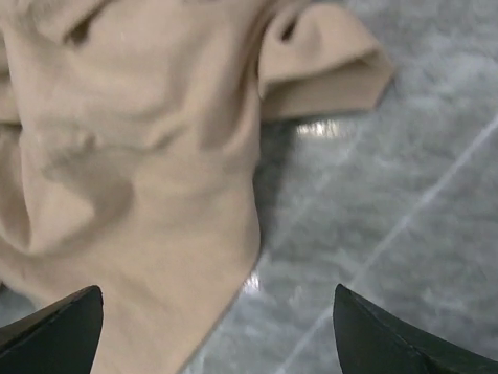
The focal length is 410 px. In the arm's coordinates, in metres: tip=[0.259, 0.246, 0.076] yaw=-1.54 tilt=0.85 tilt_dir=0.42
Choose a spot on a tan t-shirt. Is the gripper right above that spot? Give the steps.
Tan t-shirt: pixel (96, 155)
Spot straight below the gripper: (272, 271)
Offset right in the image ≈ -0.072 m
Offset up in the image ≈ 0.057 m
Image right, in the arm's axes = (cos(yaw), sin(yaw)) = (cos(-1.54), sin(-1.54)) = (0.031, -1.000)
Image up, in the arm's axes = (-sin(yaw), cos(yaw)) = (1.000, 0.031)
Move = offset right × image right + offset up × image up = -0.072 × (0.031, -1.000) + 0.057 × (1.000, 0.031) = (0.055, 0.074) m
Goal = tip + move = (0.259, 0.246) + (0.055, 0.074) = (0.314, 0.320) m
Length of the move = √(0.055² + 0.074²) = 0.092 m
Lined up (within 0.02 m)? 0.092 ≥ 0.02, so no
